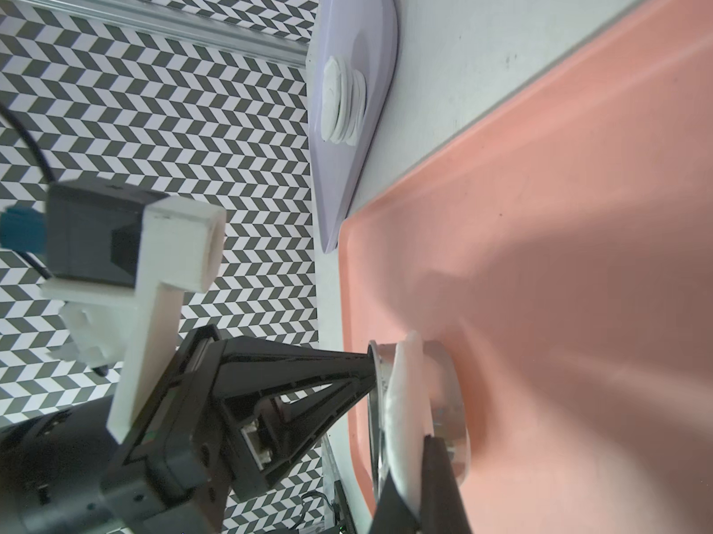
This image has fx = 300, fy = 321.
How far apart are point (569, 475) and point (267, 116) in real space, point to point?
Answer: About 27.1 inches
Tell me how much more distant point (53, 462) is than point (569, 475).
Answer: About 2.1 inches
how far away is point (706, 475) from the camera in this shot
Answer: About 2.1 inches
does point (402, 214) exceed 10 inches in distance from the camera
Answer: No
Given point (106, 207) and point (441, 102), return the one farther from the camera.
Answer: Point (441, 102)
